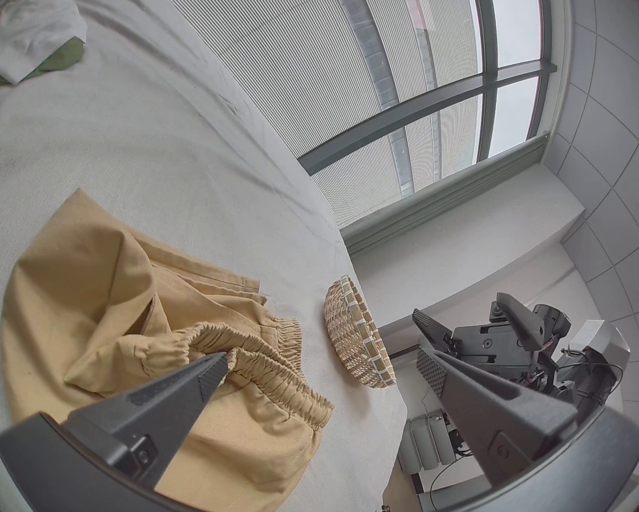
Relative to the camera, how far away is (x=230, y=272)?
22.9 cm

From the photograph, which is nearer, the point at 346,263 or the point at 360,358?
the point at 360,358

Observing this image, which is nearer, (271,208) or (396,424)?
(271,208)

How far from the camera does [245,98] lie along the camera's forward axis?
27.22 inches

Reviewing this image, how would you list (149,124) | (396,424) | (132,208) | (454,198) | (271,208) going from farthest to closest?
1. (454,198)
2. (396,424)
3. (271,208)
4. (149,124)
5. (132,208)

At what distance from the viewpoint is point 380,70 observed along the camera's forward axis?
36.07 inches

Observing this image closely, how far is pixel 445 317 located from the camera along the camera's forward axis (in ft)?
6.053

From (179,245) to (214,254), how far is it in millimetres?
49

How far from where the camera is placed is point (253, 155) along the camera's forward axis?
1.559 ft

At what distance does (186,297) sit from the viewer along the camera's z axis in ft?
0.463

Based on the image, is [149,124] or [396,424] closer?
[149,124]

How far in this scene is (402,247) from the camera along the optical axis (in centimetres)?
193.8

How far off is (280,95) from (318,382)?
1.271 meters

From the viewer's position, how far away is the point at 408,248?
1914mm

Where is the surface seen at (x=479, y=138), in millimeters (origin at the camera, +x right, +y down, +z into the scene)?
(1446, -1055, 1390)

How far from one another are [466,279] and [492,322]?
1841 mm

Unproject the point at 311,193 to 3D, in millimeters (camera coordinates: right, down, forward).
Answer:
(-40, -317, 1010)

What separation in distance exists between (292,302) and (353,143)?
1181 millimetres

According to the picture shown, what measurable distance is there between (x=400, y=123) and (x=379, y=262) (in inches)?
49.31

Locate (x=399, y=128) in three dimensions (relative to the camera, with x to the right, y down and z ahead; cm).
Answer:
(52.6, -83.2, 115.4)

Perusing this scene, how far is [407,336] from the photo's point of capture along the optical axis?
210.8cm

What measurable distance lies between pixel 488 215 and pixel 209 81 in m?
2.377

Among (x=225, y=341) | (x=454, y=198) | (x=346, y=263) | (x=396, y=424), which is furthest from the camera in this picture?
(x=454, y=198)
